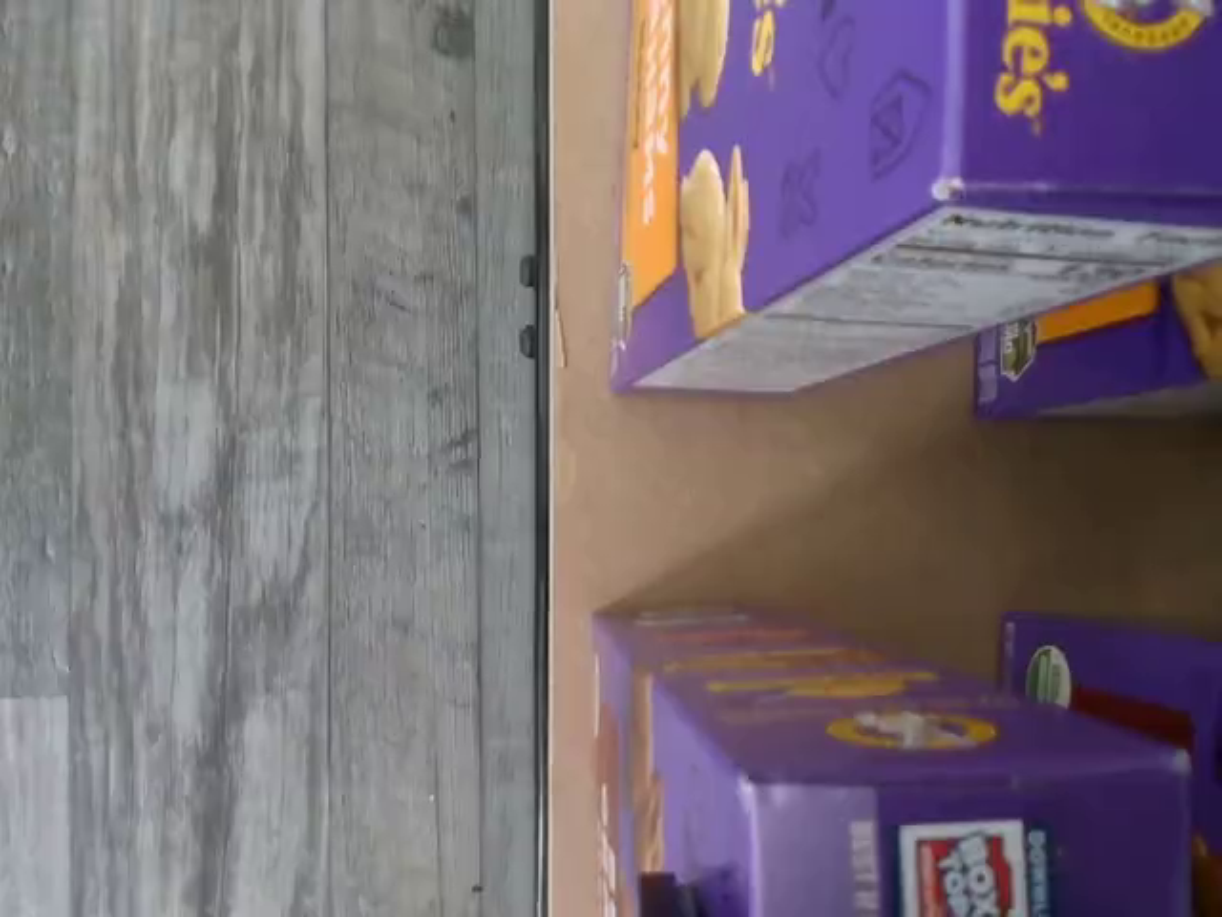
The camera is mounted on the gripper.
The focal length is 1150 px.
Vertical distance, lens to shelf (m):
0.311
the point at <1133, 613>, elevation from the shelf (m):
0.000
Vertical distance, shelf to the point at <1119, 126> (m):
0.201
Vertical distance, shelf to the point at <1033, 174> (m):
0.201
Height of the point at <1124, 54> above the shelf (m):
0.201
